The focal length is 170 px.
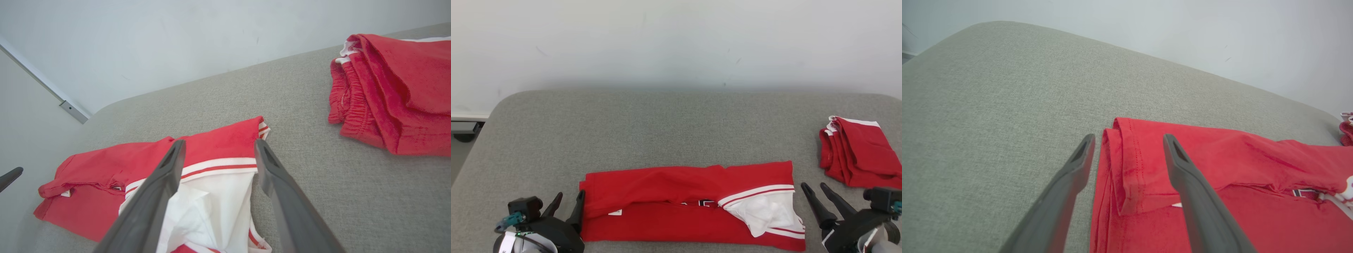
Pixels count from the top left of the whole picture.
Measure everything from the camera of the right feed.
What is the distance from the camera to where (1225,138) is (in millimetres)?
186

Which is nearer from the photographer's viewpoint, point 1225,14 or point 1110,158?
point 1110,158

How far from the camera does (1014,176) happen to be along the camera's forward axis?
0.14 metres

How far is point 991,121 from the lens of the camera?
6.43 inches

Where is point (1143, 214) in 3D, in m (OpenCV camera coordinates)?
(0.015, 0.076, 0.138)

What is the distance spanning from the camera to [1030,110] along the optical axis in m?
0.18

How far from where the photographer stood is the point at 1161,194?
0.13 meters

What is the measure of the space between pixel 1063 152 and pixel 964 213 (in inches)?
3.17

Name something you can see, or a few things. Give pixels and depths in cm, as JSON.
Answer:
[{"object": "garment", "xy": [1219, 182], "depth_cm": 14.6}]

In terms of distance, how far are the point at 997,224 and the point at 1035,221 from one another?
94 mm

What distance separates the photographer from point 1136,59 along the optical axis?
0.33 m

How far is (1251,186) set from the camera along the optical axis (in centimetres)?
17.1

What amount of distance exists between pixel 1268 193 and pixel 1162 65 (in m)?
0.26

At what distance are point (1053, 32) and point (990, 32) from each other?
0.343ft

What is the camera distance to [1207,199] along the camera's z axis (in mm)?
62

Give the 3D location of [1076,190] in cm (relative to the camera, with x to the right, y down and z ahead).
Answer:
(-2.2, 3.1, 7.7)

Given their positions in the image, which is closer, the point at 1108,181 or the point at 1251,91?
the point at 1108,181

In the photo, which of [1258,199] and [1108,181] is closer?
[1108,181]
